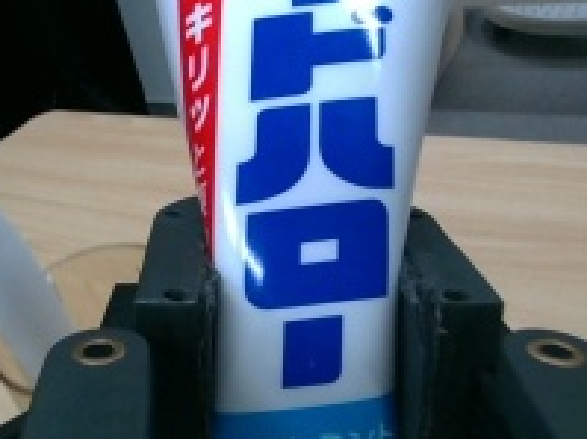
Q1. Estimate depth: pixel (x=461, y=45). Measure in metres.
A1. The depth is 1.920m.

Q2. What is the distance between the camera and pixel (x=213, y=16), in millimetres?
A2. It's 81mm away.

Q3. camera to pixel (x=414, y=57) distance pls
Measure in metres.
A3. Its depth is about 0.083m.

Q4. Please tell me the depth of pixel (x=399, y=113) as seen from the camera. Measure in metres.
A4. The camera is 0.083m from pixel (x=399, y=113).

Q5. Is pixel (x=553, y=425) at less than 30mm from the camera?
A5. No

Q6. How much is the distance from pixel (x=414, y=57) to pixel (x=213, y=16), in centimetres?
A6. Close to 2.6cm.

